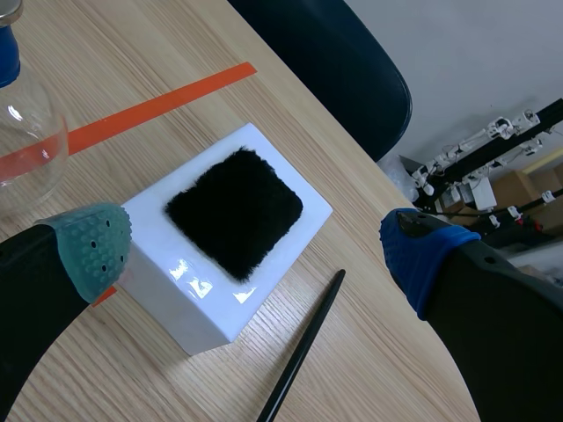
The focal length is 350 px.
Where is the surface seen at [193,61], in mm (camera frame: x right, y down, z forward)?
(-112, -179, 412)

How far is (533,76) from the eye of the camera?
1322 mm

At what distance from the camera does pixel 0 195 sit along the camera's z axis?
21.6cm

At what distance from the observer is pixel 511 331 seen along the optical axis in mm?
69

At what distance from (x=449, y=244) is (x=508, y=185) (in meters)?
1.93

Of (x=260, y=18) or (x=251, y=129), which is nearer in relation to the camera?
(x=251, y=129)

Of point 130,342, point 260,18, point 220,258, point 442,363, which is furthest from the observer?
point 260,18

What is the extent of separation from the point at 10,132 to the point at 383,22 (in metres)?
1.34

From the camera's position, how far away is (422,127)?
1.62 meters

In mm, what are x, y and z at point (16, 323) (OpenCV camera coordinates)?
(-61, 26, 76)

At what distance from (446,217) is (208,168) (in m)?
1.77

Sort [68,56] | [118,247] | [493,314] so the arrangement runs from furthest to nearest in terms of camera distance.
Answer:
1. [68,56]
2. [118,247]
3. [493,314]

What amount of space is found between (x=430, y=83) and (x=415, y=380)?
53.11 inches

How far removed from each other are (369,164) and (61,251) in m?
0.46

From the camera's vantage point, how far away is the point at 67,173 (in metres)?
0.28

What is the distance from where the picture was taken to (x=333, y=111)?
1.765ft

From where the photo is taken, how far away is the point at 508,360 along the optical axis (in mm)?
70

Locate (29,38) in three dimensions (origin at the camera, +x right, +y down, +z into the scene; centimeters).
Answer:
(-24.0, -16.0, 31.6)

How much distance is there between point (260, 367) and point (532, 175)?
78.99 inches

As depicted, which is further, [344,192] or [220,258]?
[344,192]

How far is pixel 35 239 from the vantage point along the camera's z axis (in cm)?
8.0

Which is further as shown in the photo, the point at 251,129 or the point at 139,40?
the point at 139,40

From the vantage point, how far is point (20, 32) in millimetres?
314
